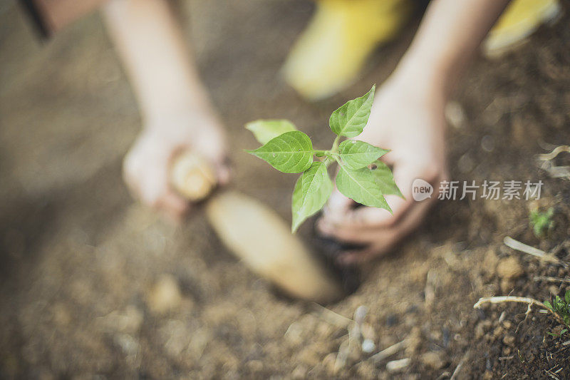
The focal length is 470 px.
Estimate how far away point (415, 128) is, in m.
0.426
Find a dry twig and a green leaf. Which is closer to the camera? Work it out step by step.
Dry twig: pixel (516, 300), depth ~ 38.6 cm
Green leaf: pixel (310, 193), depth ~ 32.1 cm
Comparison: 32.1 < 38.6
Closer to the camera: green leaf
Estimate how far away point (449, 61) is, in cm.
44.0
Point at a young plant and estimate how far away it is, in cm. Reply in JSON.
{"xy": [315, 171], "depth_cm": 32.6}
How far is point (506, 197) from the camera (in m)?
0.468
